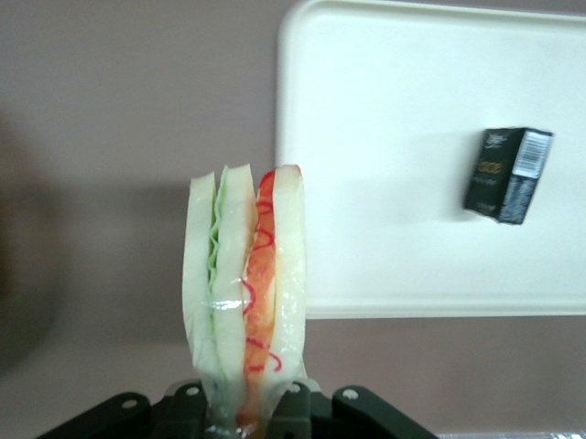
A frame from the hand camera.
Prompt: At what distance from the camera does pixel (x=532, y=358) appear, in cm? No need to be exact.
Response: 37 centimeters or so.

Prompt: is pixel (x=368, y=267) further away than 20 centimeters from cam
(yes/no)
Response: yes

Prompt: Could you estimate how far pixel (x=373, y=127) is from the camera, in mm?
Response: Somewhere near 303 millimeters.

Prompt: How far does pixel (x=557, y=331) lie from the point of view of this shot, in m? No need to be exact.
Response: Around 0.37 meters.

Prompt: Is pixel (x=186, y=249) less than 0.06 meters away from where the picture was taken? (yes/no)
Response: no

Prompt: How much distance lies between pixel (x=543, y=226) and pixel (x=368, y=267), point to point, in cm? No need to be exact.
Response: Roughly 17 centimeters.

